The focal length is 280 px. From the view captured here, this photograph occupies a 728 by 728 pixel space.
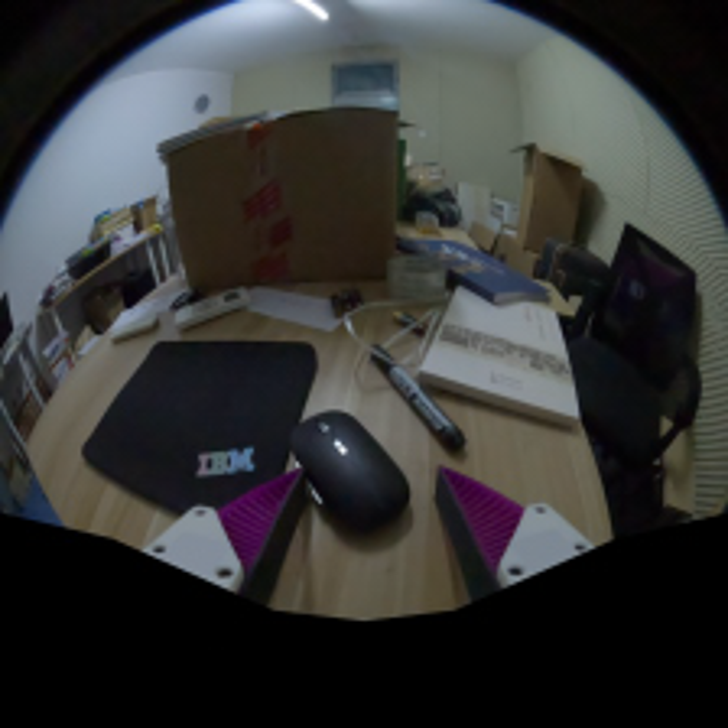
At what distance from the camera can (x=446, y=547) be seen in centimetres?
15.4

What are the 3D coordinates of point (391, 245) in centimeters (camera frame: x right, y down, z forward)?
(4.5, -19.5, 44.3)

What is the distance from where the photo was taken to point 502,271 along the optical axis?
1.614 feet

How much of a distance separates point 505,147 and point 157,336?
3874 millimetres

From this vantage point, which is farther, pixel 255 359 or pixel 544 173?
pixel 544 173

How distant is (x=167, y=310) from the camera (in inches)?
17.40

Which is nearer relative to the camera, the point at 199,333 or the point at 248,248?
the point at 199,333

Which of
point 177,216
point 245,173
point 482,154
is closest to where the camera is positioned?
point 245,173

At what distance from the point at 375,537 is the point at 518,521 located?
10.9 centimetres

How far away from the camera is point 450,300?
0.416 m

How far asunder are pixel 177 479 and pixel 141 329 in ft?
1.128

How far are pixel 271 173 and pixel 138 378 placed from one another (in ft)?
1.177

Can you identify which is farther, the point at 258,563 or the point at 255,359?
the point at 255,359

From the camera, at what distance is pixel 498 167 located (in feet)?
8.395

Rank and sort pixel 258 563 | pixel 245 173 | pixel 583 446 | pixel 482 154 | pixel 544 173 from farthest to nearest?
pixel 482 154
pixel 544 173
pixel 245 173
pixel 583 446
pixel 258 563

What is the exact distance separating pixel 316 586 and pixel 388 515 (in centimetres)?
6.8

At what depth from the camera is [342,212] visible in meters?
0.406

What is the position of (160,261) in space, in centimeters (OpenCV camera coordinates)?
(-191.7, -95.6, 202.5)

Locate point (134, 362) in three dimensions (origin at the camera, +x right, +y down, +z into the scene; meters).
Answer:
(-0.340, -0.001, 0.316)

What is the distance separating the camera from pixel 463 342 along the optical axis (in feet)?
0.999

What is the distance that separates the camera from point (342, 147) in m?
0.336

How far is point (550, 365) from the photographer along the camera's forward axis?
0.273m

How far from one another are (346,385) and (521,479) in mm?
185
